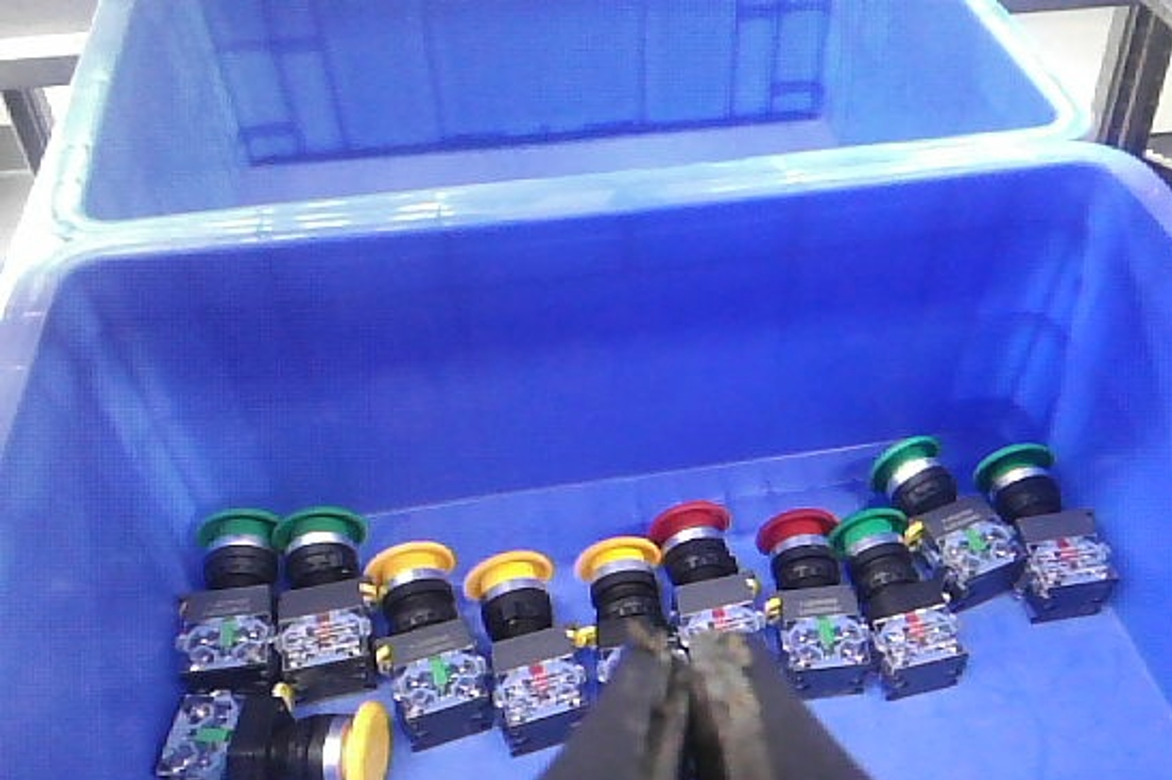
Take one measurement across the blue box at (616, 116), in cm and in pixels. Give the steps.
Physical size ≈ 42.5 cm
Opposite edges: (69, 116), (1083, 116)
Size in the image = 1083 - 69 = 1014 px
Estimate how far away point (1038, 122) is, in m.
0.468
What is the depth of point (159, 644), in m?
0.402
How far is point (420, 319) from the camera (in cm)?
41.6
